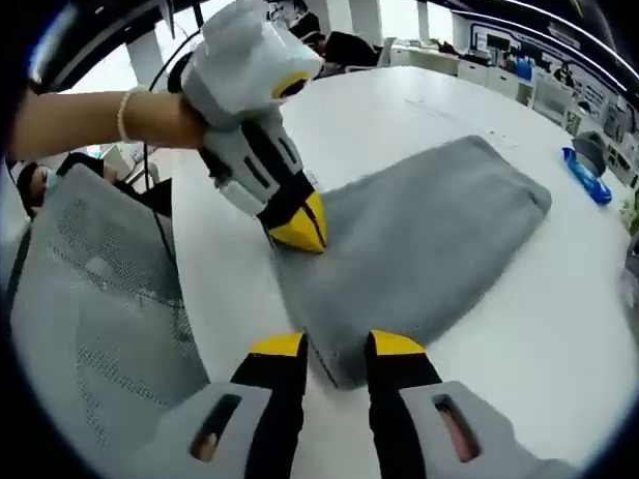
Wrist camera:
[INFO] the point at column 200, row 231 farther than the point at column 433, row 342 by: 120 mm
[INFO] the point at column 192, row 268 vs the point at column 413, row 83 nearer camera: the point at column 192, row 268
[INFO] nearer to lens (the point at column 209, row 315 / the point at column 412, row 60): the point at column 209, row 315
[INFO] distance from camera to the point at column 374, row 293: 161 mm
